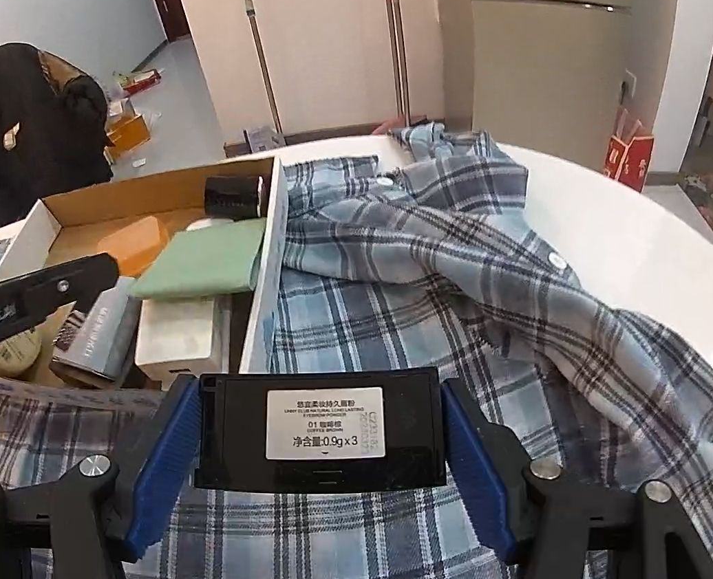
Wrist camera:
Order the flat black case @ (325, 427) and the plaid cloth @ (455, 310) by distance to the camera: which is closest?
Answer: The flat black case
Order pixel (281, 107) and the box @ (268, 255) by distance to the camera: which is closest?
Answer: The box @ (268, 255)
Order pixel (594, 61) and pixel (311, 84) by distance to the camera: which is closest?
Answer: Pixel (594, 61)
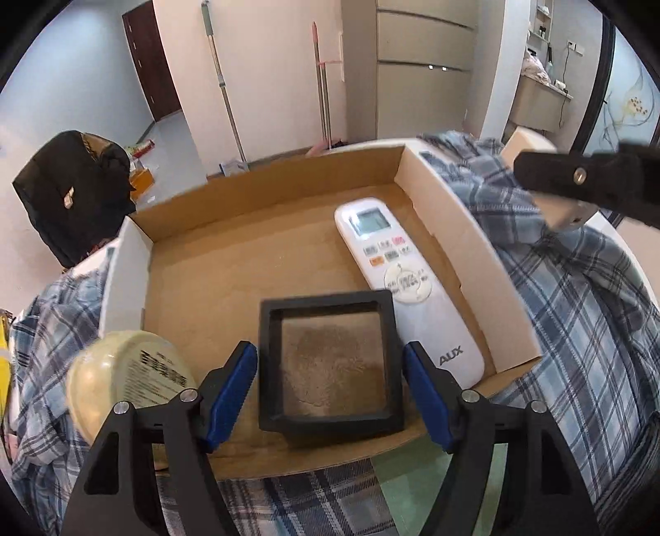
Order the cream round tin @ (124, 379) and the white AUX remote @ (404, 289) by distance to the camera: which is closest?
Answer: The cream round tin
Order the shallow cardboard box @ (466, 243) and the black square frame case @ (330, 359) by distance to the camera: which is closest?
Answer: The black square frame case
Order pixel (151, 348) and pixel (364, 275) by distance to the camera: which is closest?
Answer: Pixel (151, 348)
